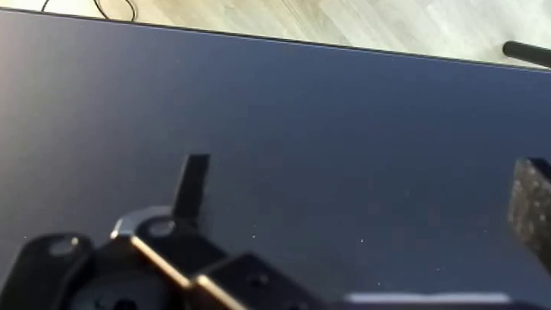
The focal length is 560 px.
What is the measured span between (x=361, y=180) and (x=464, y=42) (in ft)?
3.11

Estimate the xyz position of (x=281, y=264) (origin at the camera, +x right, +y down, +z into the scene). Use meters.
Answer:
(0.006, 0.120, 0.627)

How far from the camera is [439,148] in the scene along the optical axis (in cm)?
60.8

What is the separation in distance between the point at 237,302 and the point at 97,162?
507mm

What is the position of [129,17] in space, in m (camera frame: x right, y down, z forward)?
(-0.352, -0.332, 1.310)

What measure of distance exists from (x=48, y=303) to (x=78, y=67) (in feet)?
1.58

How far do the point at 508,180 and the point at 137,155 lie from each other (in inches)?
16.04

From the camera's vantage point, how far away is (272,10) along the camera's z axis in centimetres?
134.2

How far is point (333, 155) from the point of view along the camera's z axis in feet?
1.95

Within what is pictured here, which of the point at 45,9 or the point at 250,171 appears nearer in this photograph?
the point at 250,171

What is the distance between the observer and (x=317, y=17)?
135.8 centimetres

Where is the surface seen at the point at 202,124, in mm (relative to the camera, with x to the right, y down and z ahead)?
(-75, -31, 566)

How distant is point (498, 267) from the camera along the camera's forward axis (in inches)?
26.20

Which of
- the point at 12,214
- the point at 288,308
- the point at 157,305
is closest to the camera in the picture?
the point at 288,308

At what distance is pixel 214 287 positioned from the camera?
0.299ft

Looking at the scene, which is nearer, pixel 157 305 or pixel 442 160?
pixel 157 305

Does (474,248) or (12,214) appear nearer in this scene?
(12,214)

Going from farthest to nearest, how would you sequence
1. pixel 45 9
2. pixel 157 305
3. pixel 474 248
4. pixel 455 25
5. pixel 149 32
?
1. pixel 455 25
2. pixel 45 9
3. pixel 474 248
4. pixel 149 32
5. pixel 157 305

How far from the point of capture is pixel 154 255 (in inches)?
4.22

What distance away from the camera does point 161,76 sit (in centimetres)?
54.7

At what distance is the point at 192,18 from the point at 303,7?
0.894 feet

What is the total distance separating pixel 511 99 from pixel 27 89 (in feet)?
1.64

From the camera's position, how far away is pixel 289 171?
1.947 feet
